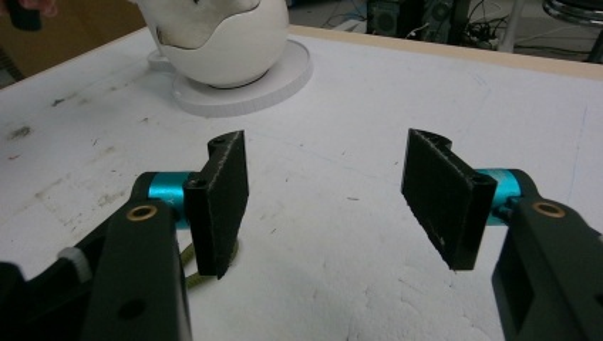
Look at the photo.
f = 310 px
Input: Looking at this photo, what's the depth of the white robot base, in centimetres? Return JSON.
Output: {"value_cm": 34.1}
